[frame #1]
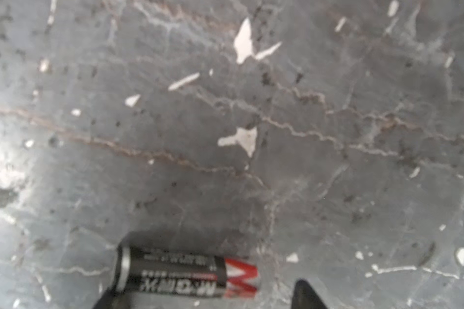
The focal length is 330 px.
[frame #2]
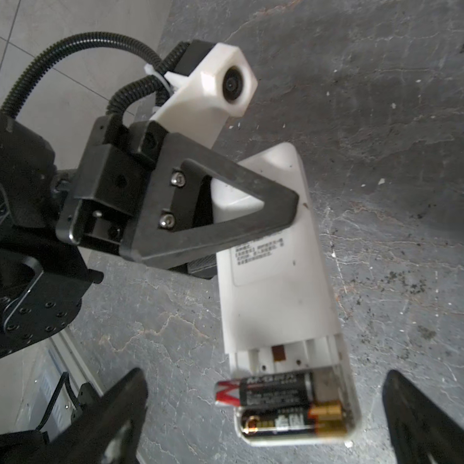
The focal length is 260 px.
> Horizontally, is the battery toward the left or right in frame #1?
Left
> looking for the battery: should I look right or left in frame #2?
Right
